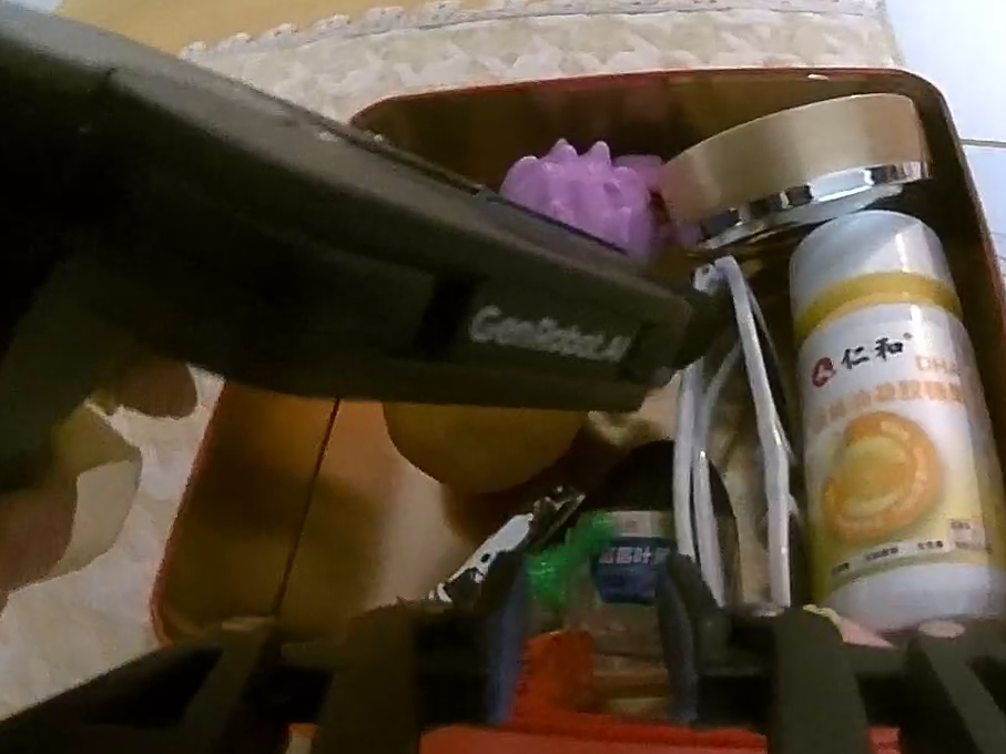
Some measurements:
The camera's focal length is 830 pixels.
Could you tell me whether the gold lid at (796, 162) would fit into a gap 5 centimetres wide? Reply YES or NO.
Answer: YES.
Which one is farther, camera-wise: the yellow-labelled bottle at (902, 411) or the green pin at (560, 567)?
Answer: green pin
